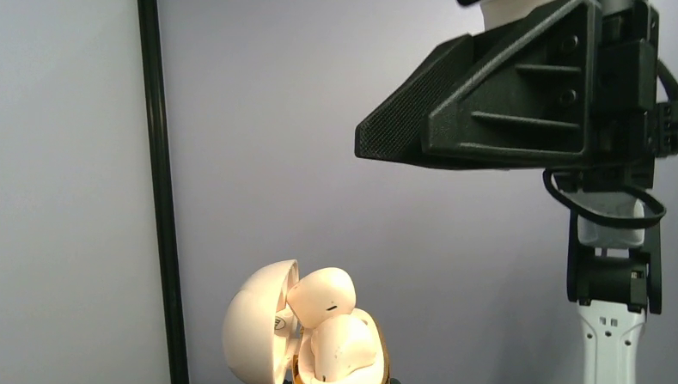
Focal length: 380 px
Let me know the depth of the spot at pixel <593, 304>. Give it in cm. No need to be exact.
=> Approx. 41 centimetres.
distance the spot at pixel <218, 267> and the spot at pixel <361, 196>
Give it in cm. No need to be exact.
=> Approx. 36 centimetres.
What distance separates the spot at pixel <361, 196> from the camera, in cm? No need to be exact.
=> Approx. 72 centimetres.
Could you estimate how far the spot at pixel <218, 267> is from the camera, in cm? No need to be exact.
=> Approx. 83 centimetres.
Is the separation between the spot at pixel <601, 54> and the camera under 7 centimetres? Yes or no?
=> No.
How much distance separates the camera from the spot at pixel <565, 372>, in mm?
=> Approx. 636 millimetres.
